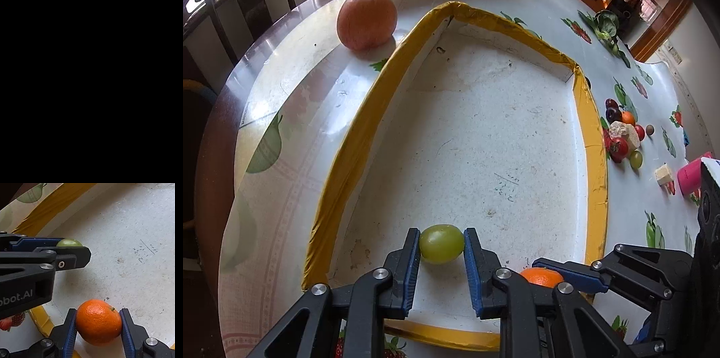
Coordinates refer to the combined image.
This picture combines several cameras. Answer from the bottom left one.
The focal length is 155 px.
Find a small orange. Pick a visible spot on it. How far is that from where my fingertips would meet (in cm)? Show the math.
Where the fingertips would meet: pixel (98, 315), depth ~ 12.9 cm
Small orange: pixel (99, 322), depth ~ 9.8 cm
Forward = object depth - fingertip depth = 9.8 - 12.9 = -3.1 cm
Right of the fingertips ~ 0.0 cm
Down from the fingertips ~ -0.5 cm
Straight-line distance = sqrt(forward**2 + right**2 + down**2) = sqrt((-3.1)**2 + 0.0**2 + (-0.5)**2) = 3.1 cm
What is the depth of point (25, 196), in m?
0.187
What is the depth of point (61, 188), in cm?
15.7
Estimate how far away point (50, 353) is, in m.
0.071
